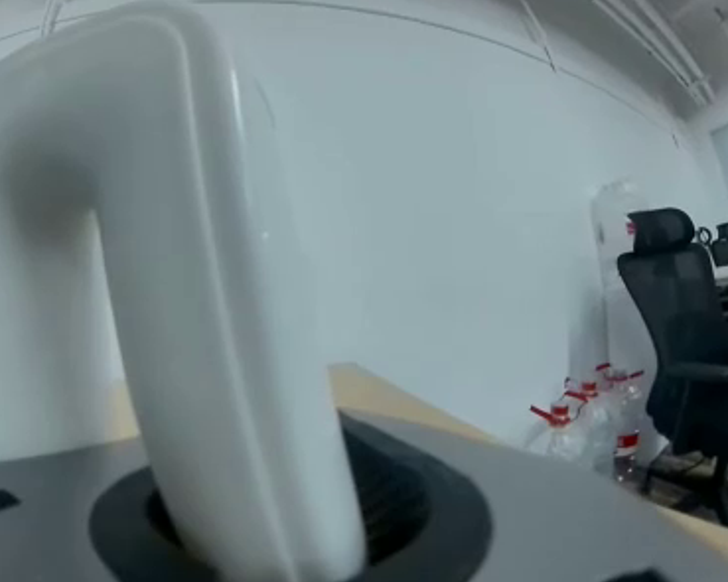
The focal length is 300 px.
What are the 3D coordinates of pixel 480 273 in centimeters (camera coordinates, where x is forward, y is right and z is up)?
(101.2, 39.6, 5.6)

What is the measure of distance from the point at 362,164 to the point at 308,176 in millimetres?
177

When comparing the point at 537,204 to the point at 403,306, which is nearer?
the point at 403,306

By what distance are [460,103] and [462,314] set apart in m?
0.805

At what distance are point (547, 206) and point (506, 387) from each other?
74.5cm

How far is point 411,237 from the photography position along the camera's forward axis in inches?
36.24

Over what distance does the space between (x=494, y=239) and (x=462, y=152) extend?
0.330 m

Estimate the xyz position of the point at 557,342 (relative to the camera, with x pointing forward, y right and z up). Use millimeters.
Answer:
(1152, 784, -213)

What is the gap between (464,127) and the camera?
3.416ft

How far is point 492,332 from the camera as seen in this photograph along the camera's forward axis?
1.021 metres

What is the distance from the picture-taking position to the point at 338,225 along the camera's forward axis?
0.837 m

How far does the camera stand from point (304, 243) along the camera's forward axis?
31.46 inches

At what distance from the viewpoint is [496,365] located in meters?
1.024

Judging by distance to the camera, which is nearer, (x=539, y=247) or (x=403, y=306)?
(x=403, y=306)

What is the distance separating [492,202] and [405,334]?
1.926 ft

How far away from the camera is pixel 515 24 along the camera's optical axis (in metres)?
1.303

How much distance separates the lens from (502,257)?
1.054m

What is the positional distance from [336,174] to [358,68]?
45.0 cm

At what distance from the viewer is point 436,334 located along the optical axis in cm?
93.9

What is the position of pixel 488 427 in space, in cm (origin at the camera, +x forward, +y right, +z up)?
(100.9, 44.4, -47.3)
